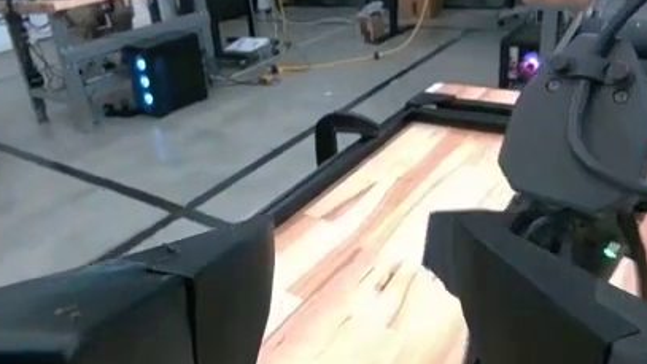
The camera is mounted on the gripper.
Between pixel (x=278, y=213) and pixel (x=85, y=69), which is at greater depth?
pixel (x=85, y=69)

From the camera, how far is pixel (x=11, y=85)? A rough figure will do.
4.3 meters

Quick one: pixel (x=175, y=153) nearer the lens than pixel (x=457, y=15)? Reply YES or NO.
YES

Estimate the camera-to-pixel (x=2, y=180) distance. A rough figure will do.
2.7 meters

